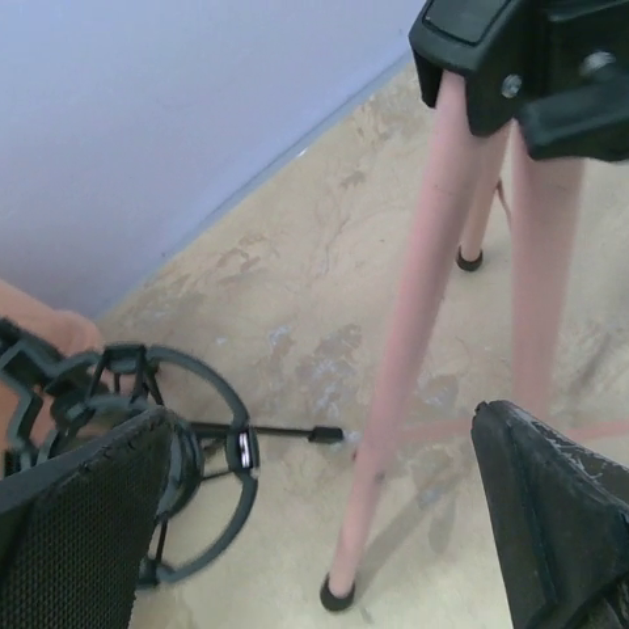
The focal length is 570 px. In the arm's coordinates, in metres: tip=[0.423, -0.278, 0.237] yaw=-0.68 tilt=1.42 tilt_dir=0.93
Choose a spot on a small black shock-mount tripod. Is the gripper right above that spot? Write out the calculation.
Small black shock-mount tripod: at (81, 379)
Spot straight below the gripper: (437, 564)
Offset right in the image ≈ -0.122 m
Offset up in the image ≈ 0.046 m
Image right, in the arm's axes = (cos(yaw), sin(yaw)) = (cos(-0.68), sin(-0.68)) = (0.778, -0.629)
Image up, in the arm's axes = (-sin(yaw), cos(yaw)) = (0.629, 0.778)
Move = offset right × image right + offset up × image up = -0.122 × (0.778, -0.629) + 0.046 × (0.629, 0.778) = (-0.066, 0.113) m
Goal = tip + move = (0.423, -0.278) + (-0.066, 0.113) = (0.357, -0.165) m
Length of the move = √((-0.066)² + 0.113²) = 0.131 m
Lined up (within 0.02 m)? 0.131 ≥ 0.02, so no
